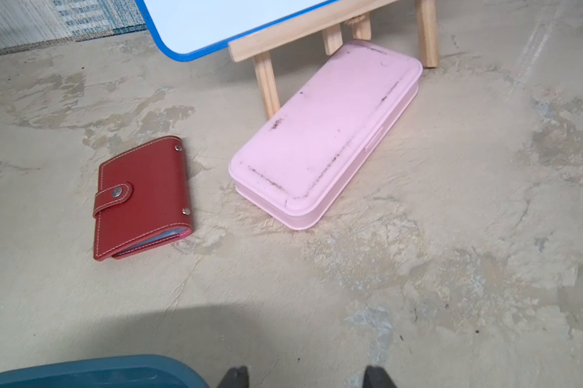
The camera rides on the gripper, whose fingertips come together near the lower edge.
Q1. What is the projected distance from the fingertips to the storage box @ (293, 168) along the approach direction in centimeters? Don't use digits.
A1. Eighteen centimetres

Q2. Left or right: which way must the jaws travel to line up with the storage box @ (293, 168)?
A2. Left

